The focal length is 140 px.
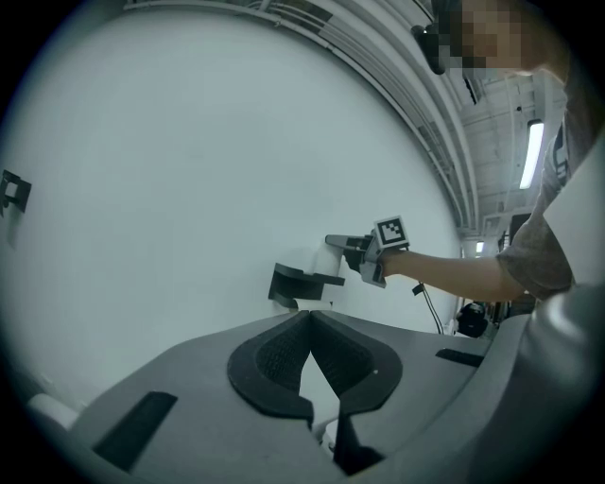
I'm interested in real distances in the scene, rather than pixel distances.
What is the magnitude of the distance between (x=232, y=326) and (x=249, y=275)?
14.0 cm

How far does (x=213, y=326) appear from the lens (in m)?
0.280

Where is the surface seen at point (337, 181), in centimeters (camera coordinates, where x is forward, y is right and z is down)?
(48.7, 11.6, -21.6)

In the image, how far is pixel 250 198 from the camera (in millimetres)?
339

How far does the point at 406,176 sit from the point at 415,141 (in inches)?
30.86

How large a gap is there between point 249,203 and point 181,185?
170 mm

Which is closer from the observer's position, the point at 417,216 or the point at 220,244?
the point at 220,244

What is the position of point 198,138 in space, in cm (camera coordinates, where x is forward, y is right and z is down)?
(26.8, -27.1, -26.4)

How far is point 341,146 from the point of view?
0.512 metres

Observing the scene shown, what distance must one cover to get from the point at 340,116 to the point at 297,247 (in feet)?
2.097

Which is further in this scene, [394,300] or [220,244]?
[394,300]

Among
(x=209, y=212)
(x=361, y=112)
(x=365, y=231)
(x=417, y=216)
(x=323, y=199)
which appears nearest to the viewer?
(x=209, y=212)

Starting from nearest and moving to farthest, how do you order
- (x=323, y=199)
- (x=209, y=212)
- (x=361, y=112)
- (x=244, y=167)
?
(x=209, y=212) < (x=244, y=167) < (x=323, y=199) < (x=361, y=112)

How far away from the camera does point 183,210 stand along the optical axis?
0.854 feet

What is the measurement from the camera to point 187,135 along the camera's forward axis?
25.2 centimetres

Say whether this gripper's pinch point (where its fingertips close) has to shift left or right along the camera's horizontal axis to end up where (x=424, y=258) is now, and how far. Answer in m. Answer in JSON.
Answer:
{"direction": "right", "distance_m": 0.257}

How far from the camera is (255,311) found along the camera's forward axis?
33.5 cm

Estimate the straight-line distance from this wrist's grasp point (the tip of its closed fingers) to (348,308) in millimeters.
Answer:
464

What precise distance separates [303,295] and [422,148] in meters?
1.969

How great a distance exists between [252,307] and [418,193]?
129.2cm

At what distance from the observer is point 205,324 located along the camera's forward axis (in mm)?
271

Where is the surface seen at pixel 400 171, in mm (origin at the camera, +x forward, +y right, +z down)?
(772, 621, -456)

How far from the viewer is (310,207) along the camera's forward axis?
1.399ft

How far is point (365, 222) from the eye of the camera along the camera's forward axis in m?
0.554

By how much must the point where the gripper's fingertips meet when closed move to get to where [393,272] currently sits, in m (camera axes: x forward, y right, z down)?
(0.184, 0.197, 0.019)

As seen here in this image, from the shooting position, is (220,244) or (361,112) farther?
(361,112)

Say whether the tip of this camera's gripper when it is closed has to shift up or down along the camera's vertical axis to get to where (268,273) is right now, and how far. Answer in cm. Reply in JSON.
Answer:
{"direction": "down", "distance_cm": 3.0}
